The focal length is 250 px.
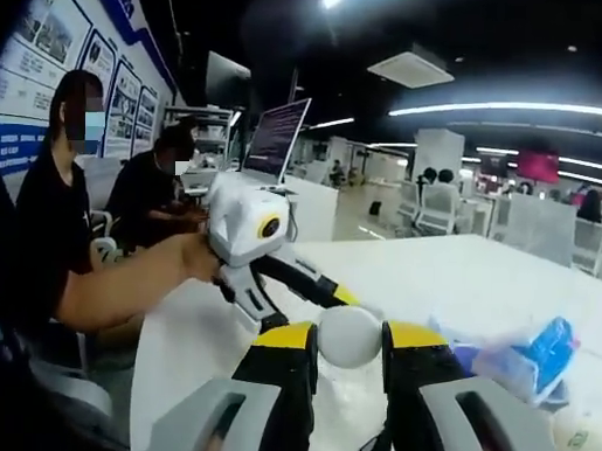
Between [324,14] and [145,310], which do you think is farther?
[324,14]

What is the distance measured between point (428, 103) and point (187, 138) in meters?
4.286

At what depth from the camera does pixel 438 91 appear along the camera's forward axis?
3.270m

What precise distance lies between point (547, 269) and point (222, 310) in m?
0.940

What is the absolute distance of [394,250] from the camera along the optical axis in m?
0.665

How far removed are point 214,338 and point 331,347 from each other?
0.226 metres

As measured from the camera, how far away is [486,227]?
9.624ft

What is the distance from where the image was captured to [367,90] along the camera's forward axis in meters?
4.111

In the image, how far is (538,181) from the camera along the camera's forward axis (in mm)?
1984

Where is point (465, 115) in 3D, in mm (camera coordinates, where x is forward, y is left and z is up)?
(3844, -3244, 2251)

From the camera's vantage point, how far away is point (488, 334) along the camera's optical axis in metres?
0.275

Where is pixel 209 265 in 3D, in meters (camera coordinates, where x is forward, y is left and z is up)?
(0.266, 0.104, -0.046)

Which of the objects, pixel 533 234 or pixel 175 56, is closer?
pixel 533 234

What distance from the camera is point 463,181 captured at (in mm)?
4321

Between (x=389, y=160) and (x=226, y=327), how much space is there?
5365 millimetres

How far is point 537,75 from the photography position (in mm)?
1582

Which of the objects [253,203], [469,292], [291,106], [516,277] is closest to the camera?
[253,203]

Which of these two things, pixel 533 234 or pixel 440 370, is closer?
pixel 440 370

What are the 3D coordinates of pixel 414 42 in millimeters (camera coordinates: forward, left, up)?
(2123, -1235, 2179)

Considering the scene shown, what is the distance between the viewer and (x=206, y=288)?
15.23 inches

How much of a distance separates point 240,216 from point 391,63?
341.4 centimetres

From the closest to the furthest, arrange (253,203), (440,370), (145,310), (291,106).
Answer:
(440,370)
(253,203)
(145,310)
(291,106)

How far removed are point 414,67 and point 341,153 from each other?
9.463 feet
